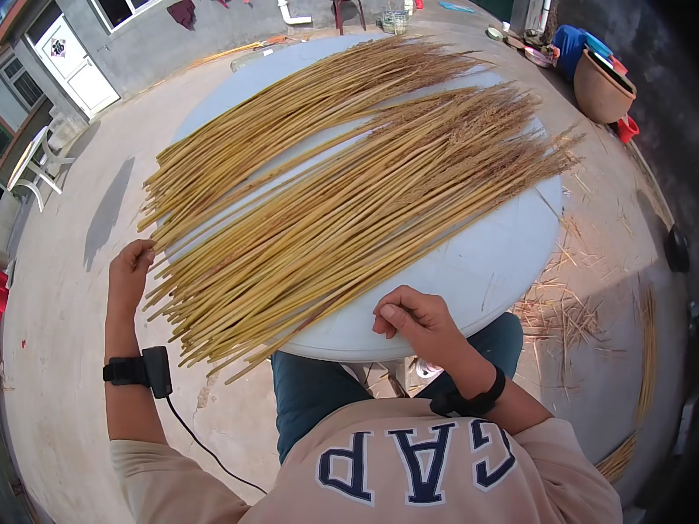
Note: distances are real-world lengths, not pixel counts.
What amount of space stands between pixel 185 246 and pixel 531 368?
1.278 m

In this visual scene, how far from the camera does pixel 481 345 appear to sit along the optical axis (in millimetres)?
510

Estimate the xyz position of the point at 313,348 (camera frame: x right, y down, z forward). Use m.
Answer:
(-0.045, 0.111, 0.329)

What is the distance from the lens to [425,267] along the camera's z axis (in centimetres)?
35.7

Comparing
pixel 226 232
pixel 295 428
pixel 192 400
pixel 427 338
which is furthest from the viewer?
pixel 192 400

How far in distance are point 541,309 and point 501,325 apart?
694 millimetres

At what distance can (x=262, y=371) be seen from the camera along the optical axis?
0.967m

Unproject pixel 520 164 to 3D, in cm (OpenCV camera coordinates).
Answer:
(30.3, -16.7, 37.9)

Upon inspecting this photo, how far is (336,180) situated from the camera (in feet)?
1.286

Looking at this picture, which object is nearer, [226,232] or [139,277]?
[139,277]

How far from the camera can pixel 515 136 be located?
42.0cm

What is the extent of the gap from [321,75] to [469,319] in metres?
0.560

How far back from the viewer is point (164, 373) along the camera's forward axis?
0.264m

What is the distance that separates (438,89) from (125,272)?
2.153 feet

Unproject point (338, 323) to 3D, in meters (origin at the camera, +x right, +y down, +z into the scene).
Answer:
(-0.013, 0.077, 0.334)

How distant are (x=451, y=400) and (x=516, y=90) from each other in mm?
687

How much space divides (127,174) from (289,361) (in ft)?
6.405

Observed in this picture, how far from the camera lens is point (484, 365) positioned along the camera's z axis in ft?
0.923

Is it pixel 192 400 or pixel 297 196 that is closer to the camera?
pixel 297 196

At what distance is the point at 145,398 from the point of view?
0.794 feet

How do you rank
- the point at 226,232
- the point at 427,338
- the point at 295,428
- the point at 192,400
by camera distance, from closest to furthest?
the point at 427,338 < the point at 226,232 < the point at 295,428 < the point at 192,400

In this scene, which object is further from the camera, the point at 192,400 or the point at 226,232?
the point at 192,400

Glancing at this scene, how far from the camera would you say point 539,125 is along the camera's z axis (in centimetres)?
42.7
